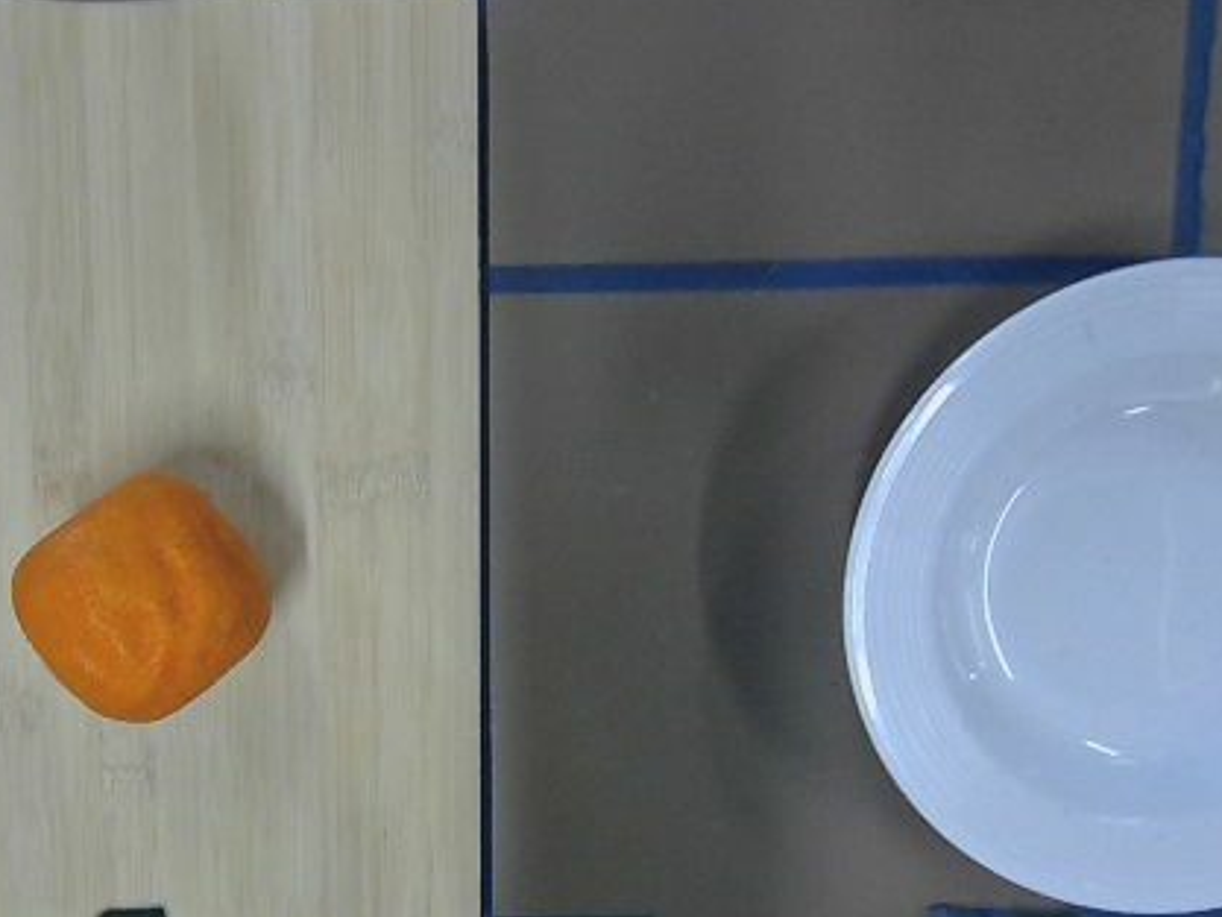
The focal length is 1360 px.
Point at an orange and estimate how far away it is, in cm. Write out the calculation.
Position in the image: (142, 599)
Edge pixels: (50, 669), (235, 531)
Size in pixels = √((235 − 50)² + (669 − 531)²) = 231 px
True size ≈ 6.8 cm
Distance = focal length × true size / size in pixels = 1360 × 6.8 / 231 = 40.0 cm
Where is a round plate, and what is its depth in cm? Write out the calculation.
Position in the image: (1112, 549)
Edge pixels: (1106, 276), (1106, 906)
Size in pixels = 906 − 276 = 630 px
True size ≈ 20.5 cm
Distance = focal length × true size / size in pixels = 1360 × 20.5 / 630 = 44.3 cm
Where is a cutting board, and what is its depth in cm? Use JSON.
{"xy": [74, 247], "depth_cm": 41.1}
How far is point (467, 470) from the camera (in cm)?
42.7
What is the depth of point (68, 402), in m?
0.422
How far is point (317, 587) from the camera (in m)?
0.436
